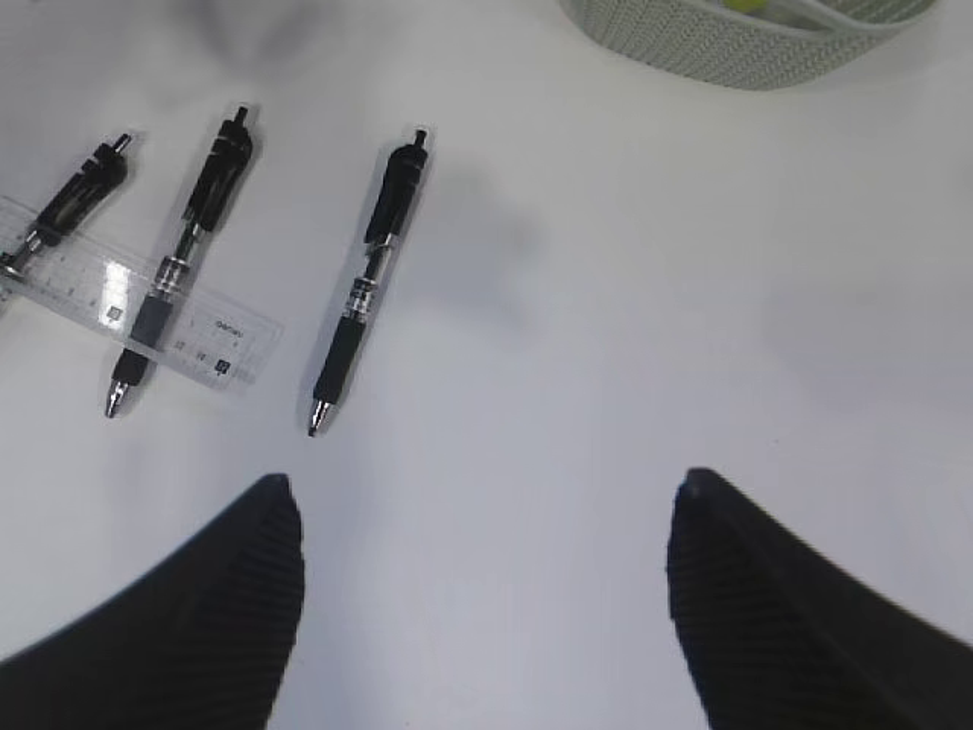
Would the ruler remain out ahead of the end effector after it moves 10 cm forward?
=> yes
Which way and how far, on each of its three axes, should the hand travel to reach the black pen at (406,163), in centimeters?
=> left 3.0 cm / up 0.4 cm / forward 24.2 cm
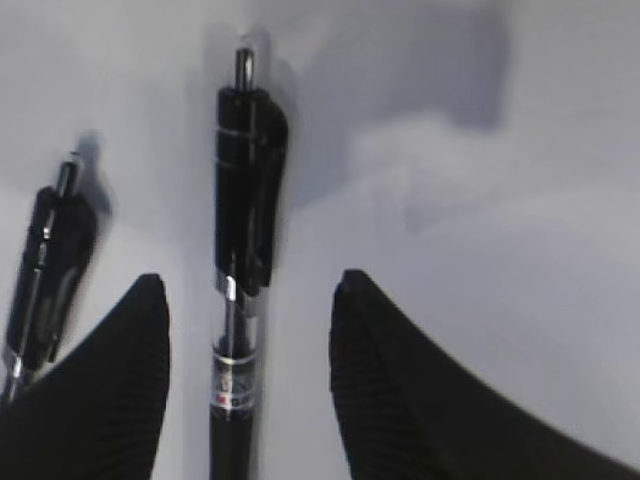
Would the pen at (62,224) remain out ahead of the end effector after it moves 6 cm forward?
=> no
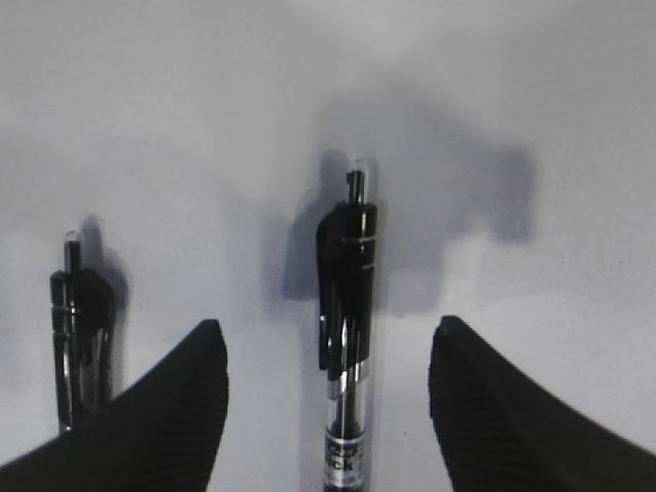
Would the pen at (346,231) remain out ahead of the end effector after it moves 3.5 cm forward?
=> no
